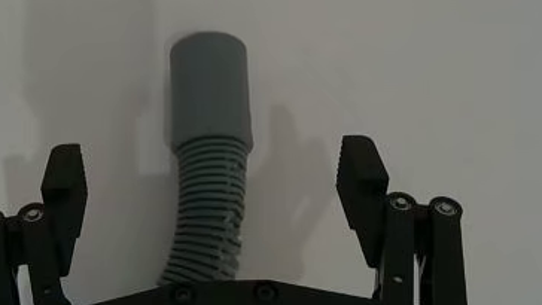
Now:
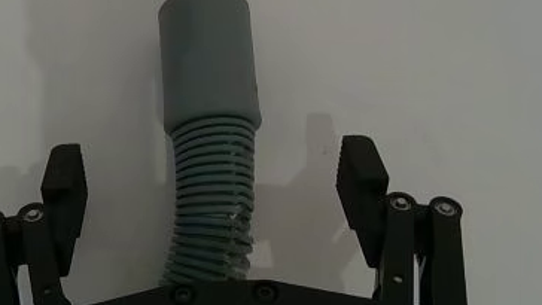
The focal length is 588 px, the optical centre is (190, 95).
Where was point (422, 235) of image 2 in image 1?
on the gripper
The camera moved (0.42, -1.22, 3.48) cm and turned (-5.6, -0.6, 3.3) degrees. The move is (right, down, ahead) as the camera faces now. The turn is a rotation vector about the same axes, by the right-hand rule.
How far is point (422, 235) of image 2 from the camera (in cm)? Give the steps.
Same point in image 1: it moves with the camera, so can't triangulate
Depth: about 14.7 cm
